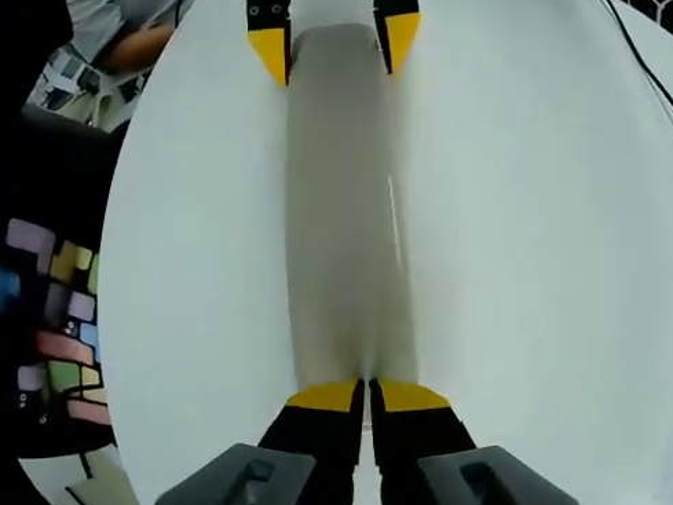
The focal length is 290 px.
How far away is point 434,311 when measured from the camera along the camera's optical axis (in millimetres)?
144

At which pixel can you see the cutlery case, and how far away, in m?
(343, 194), 0.138 m

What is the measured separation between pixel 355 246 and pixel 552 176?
13.5cm

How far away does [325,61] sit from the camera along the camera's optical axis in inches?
6.06

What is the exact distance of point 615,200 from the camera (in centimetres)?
13.0

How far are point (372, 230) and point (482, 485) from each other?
11.1 centimetres

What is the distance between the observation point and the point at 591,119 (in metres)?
0.14

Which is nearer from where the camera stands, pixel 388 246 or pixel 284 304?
pixel 388 246

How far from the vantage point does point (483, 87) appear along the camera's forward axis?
158mm

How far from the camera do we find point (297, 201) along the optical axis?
14.4cm

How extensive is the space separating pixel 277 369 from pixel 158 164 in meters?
0.18

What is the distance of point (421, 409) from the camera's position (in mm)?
77

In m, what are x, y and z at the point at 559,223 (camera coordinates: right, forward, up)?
(0.134, 0.137, 0.017)

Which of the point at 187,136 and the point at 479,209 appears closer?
the point at 479,209

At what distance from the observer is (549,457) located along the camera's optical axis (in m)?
0.11

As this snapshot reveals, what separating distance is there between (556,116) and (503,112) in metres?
0.05

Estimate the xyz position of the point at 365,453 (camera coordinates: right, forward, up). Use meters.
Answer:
(0.013, 0.136, -0.115)
